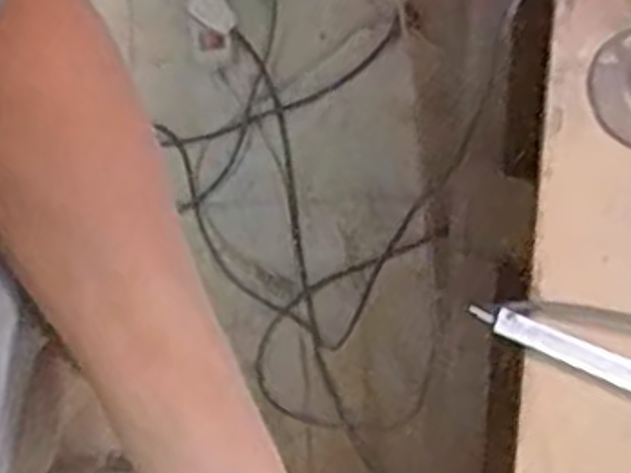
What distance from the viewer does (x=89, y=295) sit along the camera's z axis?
41.0 cm

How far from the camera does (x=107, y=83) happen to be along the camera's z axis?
0.398m

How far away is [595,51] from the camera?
0.706 meters

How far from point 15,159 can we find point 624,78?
1.482ft

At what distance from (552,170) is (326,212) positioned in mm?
713

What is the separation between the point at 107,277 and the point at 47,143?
0.191 feet

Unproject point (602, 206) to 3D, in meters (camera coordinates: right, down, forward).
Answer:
(0.189, -0.019, 0.687)

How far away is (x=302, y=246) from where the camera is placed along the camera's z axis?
1.386 m

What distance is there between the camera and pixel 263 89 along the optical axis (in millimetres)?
1403

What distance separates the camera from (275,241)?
1.395m

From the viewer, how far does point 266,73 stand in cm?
141.1

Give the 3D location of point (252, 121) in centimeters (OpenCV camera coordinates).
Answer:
(-8.9, -15.7, 141.2)

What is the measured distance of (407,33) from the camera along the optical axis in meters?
1.418

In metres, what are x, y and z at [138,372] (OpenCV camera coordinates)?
(-0.073, 0.056, 0.411)

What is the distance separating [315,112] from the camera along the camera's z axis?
4.667ft

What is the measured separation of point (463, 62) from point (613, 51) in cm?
68.5
